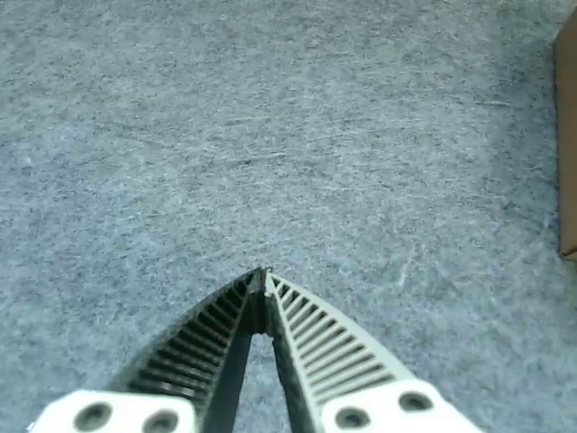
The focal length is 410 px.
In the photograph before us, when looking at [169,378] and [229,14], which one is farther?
[229,14]

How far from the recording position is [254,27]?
0.820 ft

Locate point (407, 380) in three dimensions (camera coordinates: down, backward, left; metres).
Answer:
(0.033, -0.082, -0.024)

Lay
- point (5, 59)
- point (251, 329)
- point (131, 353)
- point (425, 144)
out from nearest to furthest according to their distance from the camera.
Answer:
point (251, 329) → point (131, 353) → point (425, 144) → point (5, 59)

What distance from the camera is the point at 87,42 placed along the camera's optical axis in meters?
0.25

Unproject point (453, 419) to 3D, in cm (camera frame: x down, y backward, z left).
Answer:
(3.5, -7.2, -2.9)

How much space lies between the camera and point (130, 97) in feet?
0.74

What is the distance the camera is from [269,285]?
121 mm

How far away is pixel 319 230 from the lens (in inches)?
7.39

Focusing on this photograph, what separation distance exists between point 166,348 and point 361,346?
4.5 cm

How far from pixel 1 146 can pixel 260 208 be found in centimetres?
14.1

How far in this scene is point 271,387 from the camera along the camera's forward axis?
15.8cm

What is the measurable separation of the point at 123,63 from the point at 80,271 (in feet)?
0.41

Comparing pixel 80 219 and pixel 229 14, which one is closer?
pixel 80 219

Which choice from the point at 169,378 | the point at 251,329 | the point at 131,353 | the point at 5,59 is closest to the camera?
the point at 169,378

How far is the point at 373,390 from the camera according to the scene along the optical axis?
7.8cm

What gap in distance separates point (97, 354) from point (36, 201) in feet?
0.27

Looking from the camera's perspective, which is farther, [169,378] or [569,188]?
[569,188]

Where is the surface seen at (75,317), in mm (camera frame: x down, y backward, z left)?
(43, -171, 90)

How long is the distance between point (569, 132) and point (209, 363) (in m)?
0.20

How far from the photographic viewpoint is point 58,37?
0.815ft

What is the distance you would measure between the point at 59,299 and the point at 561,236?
224 millimetres

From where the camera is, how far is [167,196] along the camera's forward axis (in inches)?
7.77
